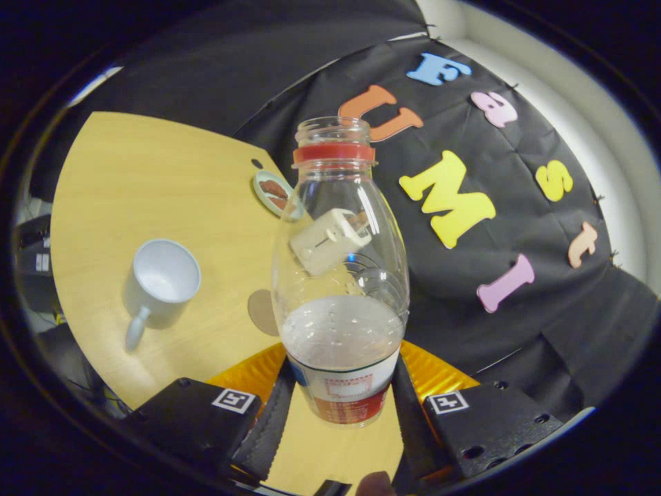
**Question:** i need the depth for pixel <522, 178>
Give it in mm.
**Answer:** approximately 688 mm

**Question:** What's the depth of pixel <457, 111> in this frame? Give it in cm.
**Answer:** approximately 73.8 cm

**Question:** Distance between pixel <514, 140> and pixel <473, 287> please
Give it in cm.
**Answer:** approximately 84.1 cm

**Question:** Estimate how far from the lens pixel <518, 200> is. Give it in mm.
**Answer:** approximately 704 mm

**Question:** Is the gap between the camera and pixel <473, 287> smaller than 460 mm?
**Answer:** no

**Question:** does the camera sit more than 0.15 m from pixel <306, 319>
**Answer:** no

